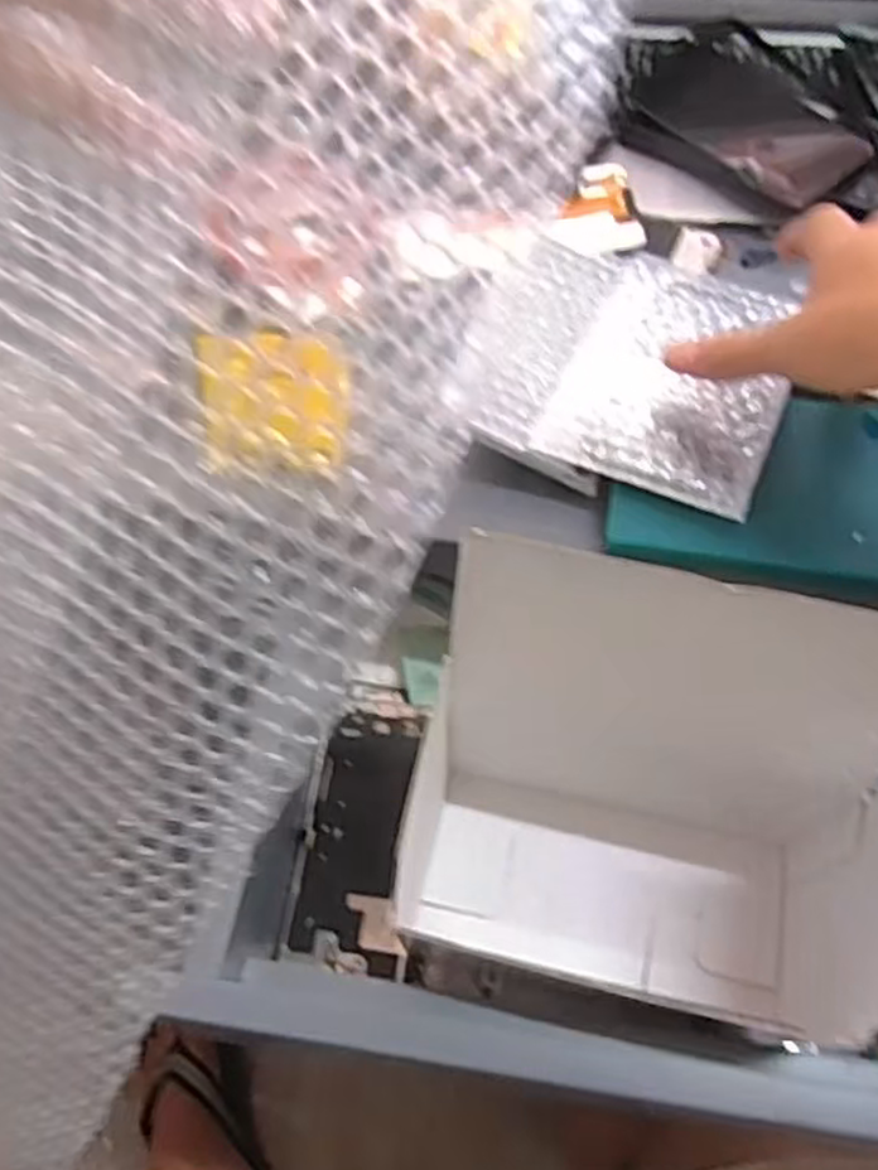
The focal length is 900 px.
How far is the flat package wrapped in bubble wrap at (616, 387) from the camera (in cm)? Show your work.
Endpoints: (475, 330), (782, 418)
True span ~ 17.0 cm
Span in pixels = sqrt((782 - 475)**2 + (418 - 330)**2) = 319 px
Distance = focal length * true span / span in pixels = 900 * 17.0 / 319 = 48.0 cm
